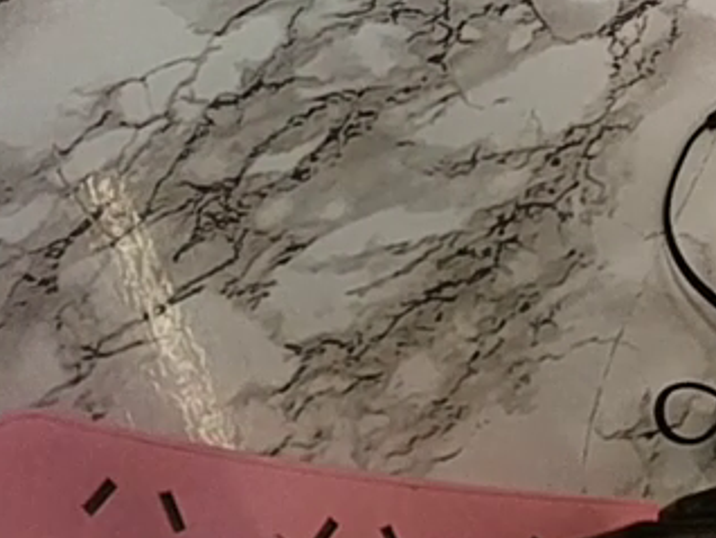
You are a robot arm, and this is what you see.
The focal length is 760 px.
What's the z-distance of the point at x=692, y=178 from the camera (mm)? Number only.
219

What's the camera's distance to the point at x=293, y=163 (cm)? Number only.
19.2

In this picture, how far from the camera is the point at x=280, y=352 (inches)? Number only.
7.0

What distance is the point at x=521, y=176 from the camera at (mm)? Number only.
206

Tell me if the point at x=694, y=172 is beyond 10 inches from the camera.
No

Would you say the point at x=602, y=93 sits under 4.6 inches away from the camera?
No

